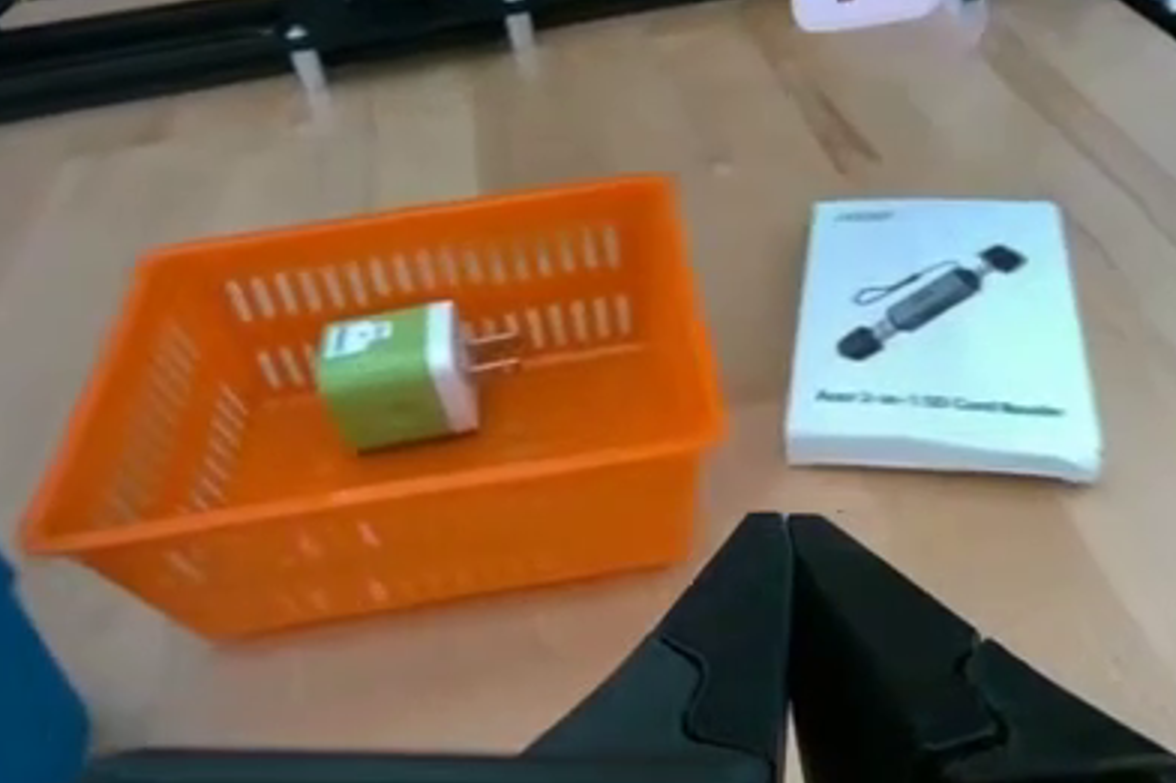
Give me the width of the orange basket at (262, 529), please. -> Something like 15.1 cm.
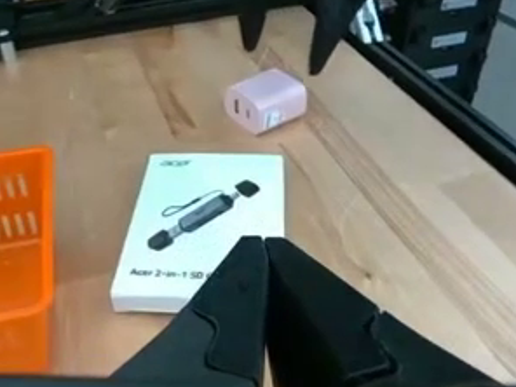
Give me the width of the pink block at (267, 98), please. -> Something like 5.7 cm.
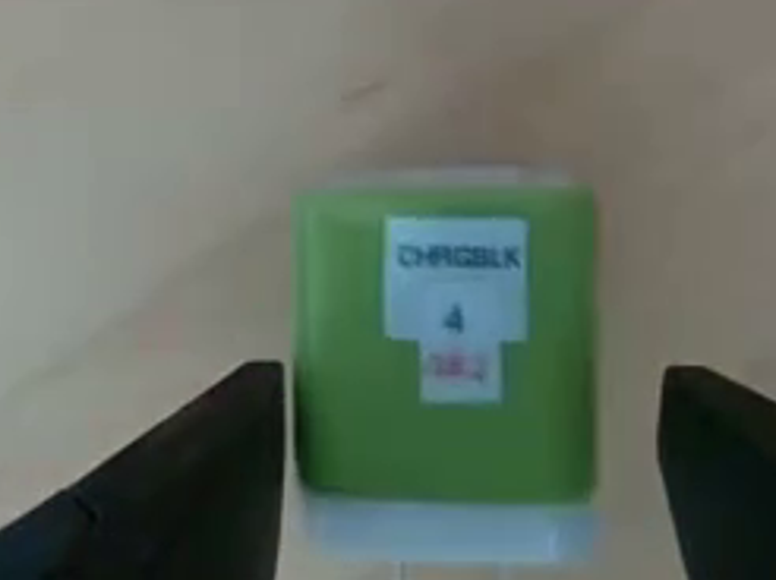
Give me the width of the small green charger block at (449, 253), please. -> Something like 2.9 cm.
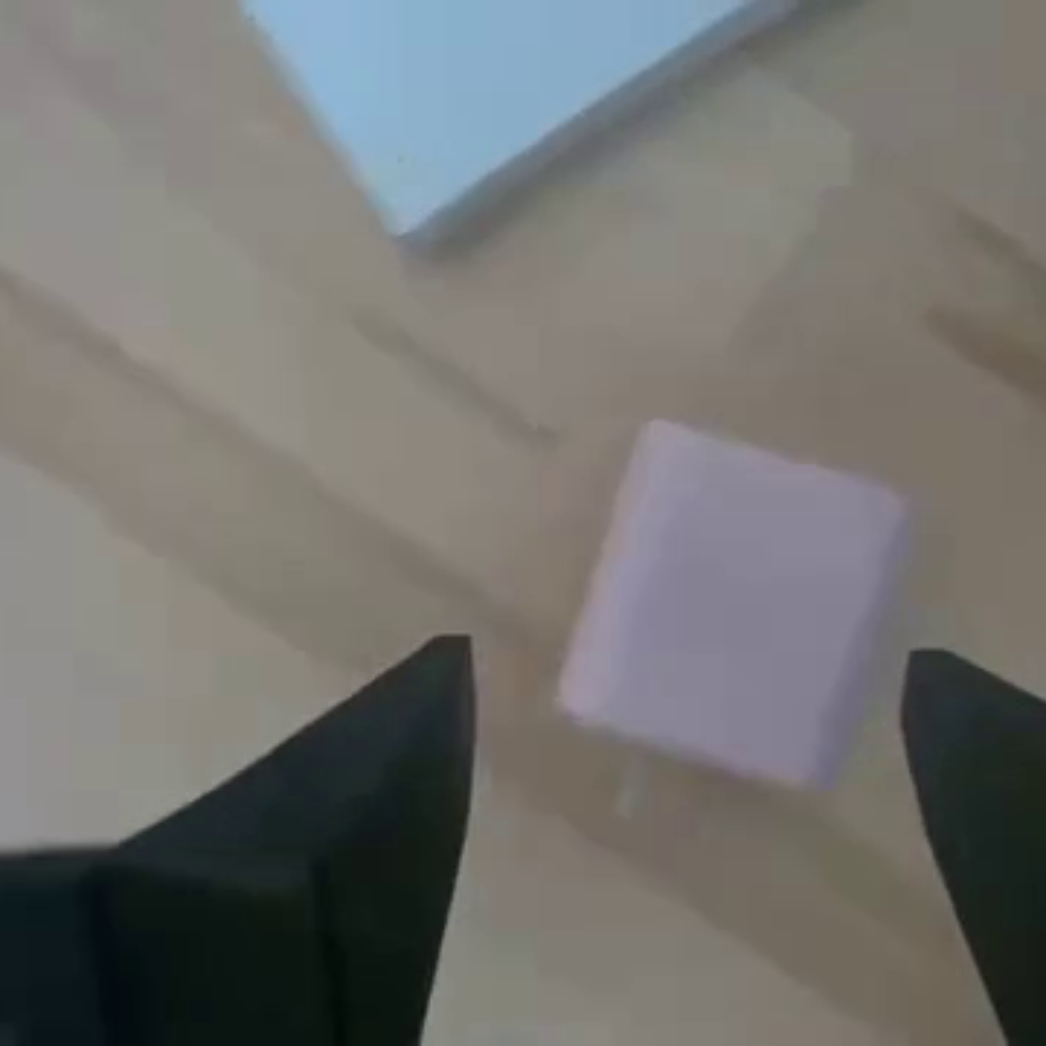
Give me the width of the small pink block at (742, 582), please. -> Something like 4.1 cm.
